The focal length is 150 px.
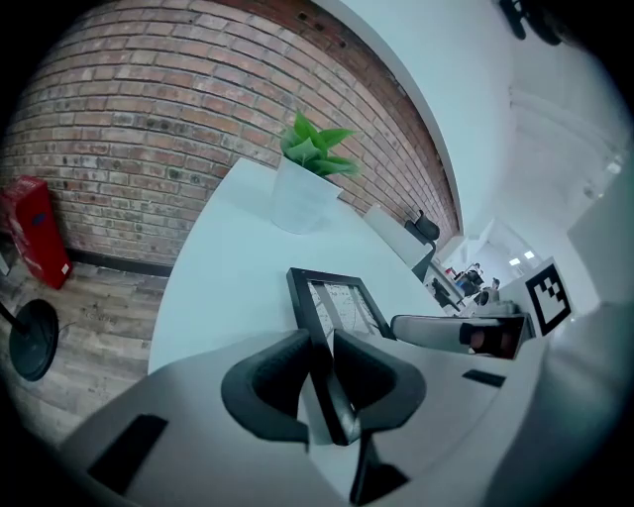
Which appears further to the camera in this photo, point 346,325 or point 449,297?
point 449,297

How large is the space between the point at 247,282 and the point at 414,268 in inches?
50.79

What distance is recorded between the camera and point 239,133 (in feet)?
1.426

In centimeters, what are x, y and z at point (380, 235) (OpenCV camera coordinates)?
(28.9, -9.5, 66.6)

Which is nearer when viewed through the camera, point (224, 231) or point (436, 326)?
point (436, 326)

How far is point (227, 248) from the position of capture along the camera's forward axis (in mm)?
149

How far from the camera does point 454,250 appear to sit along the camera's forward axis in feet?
6.966

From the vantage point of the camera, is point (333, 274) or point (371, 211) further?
point (371, 211)

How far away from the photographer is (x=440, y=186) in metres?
1.085

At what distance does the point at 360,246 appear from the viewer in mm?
383

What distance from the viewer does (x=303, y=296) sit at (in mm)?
131

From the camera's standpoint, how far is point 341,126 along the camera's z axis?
21.60 inches

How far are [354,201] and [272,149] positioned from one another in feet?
1.795

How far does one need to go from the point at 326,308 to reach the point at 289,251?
103 mm

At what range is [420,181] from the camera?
964 mm

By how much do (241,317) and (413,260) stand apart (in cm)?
61.5

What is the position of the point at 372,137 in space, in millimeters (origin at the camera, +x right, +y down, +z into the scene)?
(277, -609, 627)

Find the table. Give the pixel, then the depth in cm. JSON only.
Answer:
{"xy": [229, 266], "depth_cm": 13.4}
